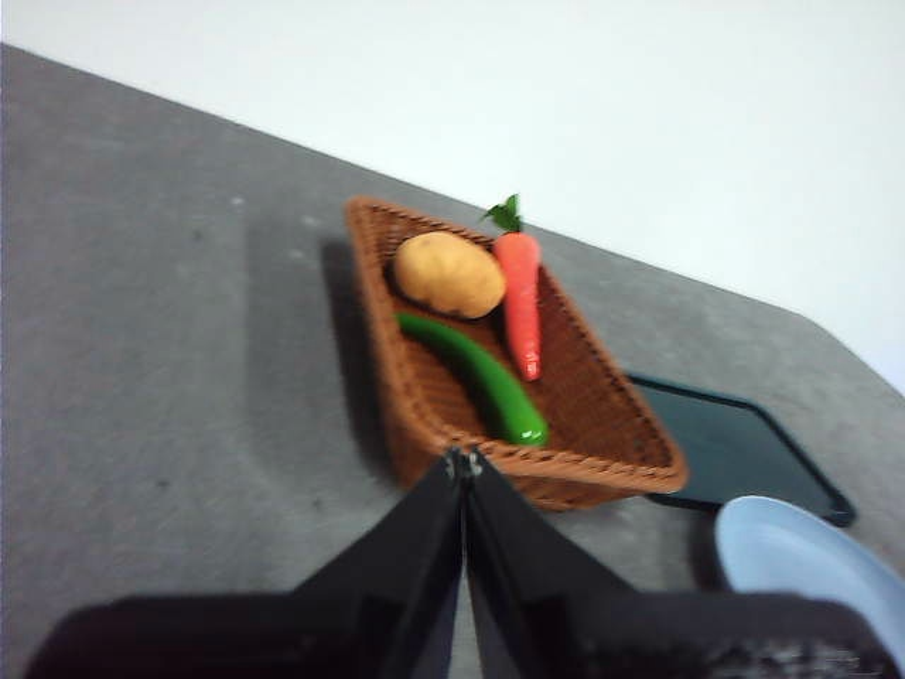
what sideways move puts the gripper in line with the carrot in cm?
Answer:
4.4 cm to the right.
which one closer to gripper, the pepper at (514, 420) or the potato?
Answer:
The pepper.
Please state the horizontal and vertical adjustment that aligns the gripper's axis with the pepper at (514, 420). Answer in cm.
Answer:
3.0 cm to the right and 11.3 cm down.
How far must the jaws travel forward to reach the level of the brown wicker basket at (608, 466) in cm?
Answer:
About 20.2 cm.
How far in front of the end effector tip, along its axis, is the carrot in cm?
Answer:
About 42.9 cm.
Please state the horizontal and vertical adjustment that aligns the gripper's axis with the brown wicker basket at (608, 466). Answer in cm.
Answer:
7.9 cm to the right and 11.8 cm down.
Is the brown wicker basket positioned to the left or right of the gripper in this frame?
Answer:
Right.
